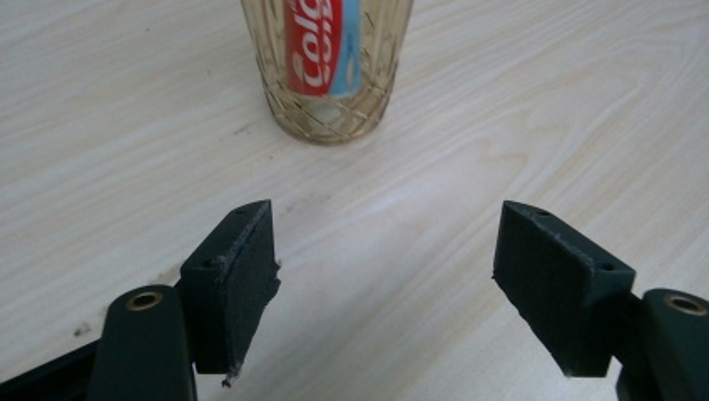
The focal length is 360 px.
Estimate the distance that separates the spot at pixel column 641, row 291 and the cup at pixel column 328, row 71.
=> 180 millimeters
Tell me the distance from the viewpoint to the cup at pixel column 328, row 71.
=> 161 millimeters
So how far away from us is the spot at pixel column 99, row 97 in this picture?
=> 208 millimeters
